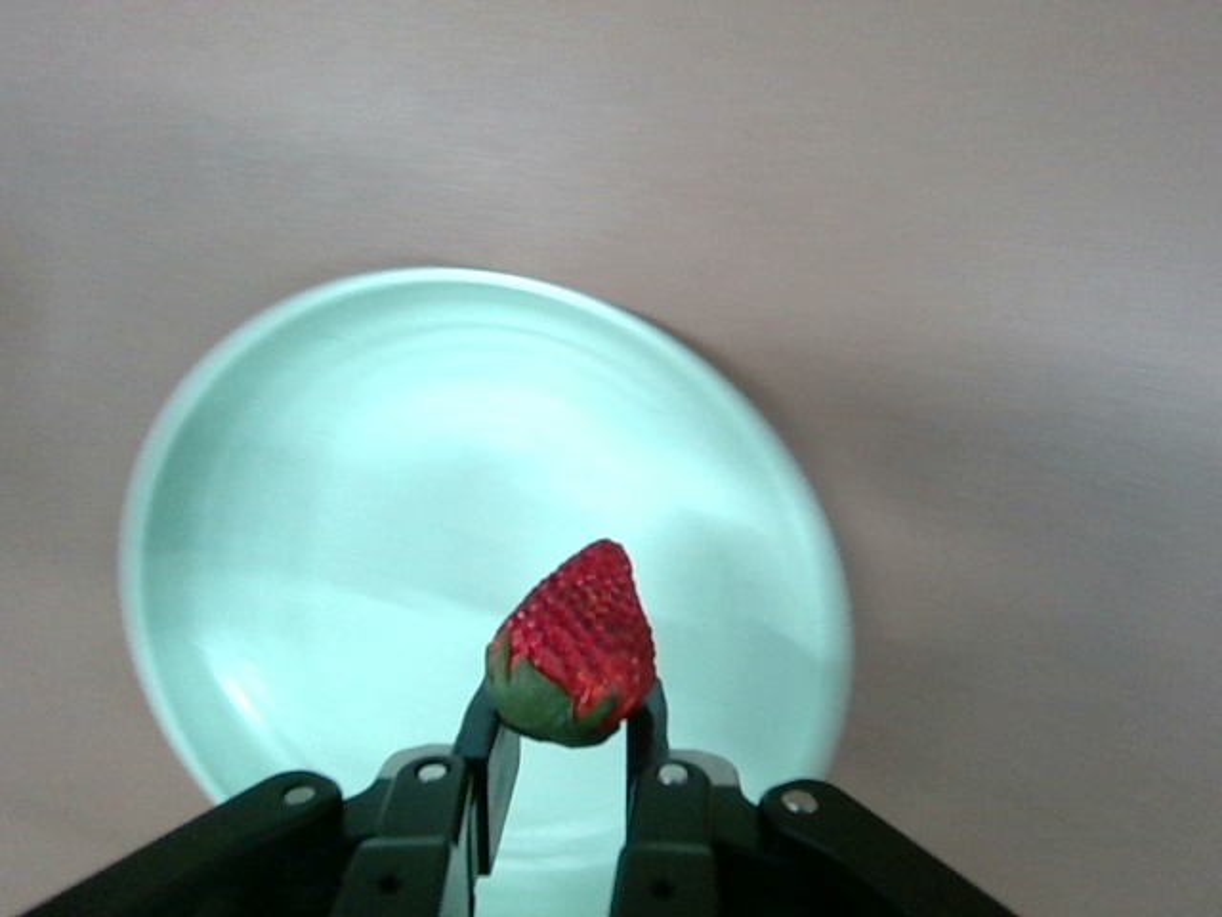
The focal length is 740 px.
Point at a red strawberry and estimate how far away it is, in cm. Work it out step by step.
Location: (569, 658)
Edges: (508, 725), (637, 596)
Span in pixels = √((637 - 508)² + (725 - 596)²) = 182 px
Real span ≈ 3.4 cm
Depth = focal length × real span / span in pixels = 740 × 3.4 / 182 = 13.8 cm
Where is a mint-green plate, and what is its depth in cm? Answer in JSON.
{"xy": [388, 457], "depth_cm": 21.6}
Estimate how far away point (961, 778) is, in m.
0.222
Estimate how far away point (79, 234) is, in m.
0.216
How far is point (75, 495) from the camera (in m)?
0.237
